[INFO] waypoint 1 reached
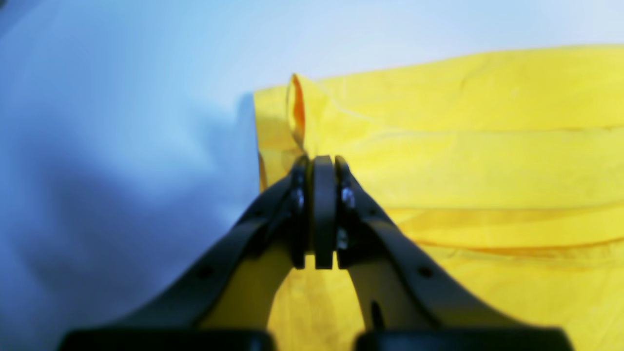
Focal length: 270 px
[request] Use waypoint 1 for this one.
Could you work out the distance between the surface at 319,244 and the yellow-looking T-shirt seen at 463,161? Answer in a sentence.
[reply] The surface at 319,244 and the yellow-looking T-shirt seen at 463,161 are 12.6 cm apart.
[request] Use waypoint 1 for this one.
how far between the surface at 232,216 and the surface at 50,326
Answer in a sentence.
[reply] distance from the surface at 232,216 to the surface at 50,326 is roughly 17.7 cm
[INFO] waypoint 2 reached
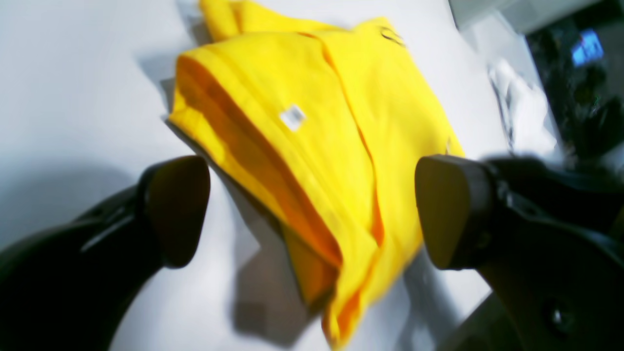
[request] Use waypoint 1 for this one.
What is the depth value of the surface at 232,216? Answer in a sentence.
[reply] From where the picture was taken, the surface at 232,216 is about 19.7 cm away.
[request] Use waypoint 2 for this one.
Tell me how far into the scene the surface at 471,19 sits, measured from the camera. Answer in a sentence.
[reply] Relative to the camera, the surface at 471,19 sits at a depth of 50.6 cm.
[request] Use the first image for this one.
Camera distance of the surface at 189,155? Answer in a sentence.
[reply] The depth at the surface at 189,155 is 20.6 cm.
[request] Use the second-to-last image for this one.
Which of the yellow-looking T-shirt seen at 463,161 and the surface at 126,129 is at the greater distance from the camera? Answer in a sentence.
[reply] Looking at the yellow-looking T-shirt seen at 463,161 and the surface at 126,129, the one further back is the surface at 126,129.
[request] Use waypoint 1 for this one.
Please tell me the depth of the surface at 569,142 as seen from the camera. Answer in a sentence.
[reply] The camera is separated from the surface at 569,142 by 17.0 cm.
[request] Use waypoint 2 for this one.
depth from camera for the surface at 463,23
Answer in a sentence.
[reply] The depth of the surface at 463,23 is 51.3 cm.
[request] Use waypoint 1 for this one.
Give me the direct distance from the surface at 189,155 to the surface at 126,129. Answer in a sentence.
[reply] The vector from the surface at 189,155 to the surface at 126,129 has a length of 6.2 cm.
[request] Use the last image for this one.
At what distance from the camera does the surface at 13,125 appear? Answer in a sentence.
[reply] The surface at 13,125 lies at roughly 11.9 cm from the camera.
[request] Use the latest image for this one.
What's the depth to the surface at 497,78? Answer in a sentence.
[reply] The camera sees the surface at 497,78 at a depth of 55.2 cm.
